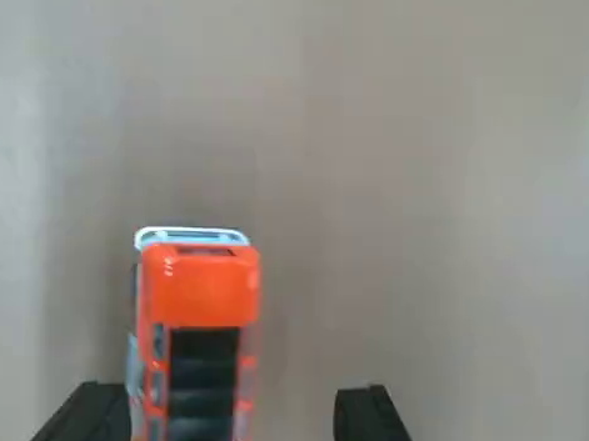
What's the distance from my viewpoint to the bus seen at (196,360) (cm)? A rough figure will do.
About 17 cm

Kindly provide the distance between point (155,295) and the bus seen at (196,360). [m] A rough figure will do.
About 0.03 m

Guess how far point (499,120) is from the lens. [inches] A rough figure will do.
About 11 in

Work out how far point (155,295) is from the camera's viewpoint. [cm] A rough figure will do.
About 17 cm

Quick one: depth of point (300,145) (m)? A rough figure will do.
About 0.24 m

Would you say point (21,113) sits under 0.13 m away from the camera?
No

